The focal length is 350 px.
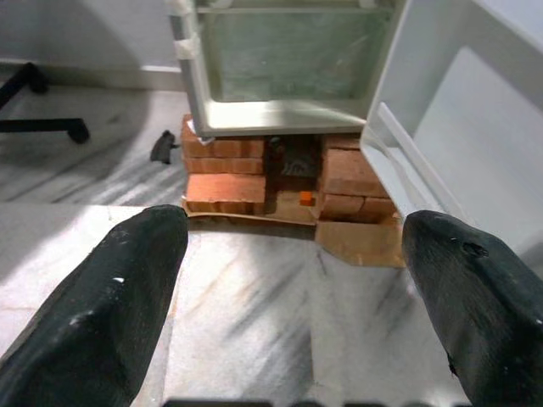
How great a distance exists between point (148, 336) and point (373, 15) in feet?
2.369

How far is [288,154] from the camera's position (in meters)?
1.003

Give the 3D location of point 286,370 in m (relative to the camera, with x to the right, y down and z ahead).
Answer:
(0.024, 0.357, 0.721)

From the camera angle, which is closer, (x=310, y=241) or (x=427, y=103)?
(x=427, y=103)

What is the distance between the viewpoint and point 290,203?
3.040 ft

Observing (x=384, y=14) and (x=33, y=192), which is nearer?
(x=384, y=14)

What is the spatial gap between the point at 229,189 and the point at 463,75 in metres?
0.567

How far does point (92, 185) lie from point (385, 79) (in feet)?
2.624

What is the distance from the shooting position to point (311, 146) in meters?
1.016

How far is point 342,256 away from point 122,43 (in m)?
0.894

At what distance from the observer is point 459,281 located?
0.236 feet

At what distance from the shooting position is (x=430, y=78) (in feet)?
1.768

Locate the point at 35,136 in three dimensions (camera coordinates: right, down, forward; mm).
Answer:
(-723, -200, 1022)

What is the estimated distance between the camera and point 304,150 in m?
1.010

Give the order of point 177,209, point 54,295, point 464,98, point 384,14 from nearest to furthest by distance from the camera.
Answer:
1. point 54,295
2. point 177,209
3. point 464,98
4. point 384,14

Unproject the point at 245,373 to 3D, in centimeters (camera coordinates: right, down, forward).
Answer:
(-6.2, 36.0, 71.6)

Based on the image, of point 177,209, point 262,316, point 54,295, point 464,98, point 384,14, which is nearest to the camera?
point 54,295

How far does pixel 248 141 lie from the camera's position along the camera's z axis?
82.0 centimetres

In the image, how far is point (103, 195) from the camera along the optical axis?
3.037ft

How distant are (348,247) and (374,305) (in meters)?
0.149

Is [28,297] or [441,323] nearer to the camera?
[441,323]

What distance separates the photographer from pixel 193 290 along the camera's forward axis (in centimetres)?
80.3

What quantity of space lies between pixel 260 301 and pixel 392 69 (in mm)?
558
